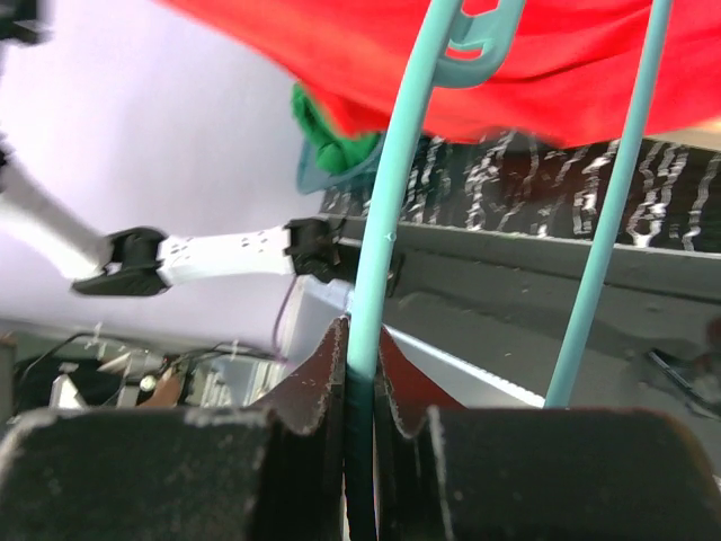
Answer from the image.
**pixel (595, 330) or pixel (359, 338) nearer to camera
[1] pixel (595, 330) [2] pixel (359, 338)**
2

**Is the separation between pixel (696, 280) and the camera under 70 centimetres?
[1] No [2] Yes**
2

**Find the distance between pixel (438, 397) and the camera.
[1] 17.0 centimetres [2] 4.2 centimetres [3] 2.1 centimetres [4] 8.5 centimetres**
4

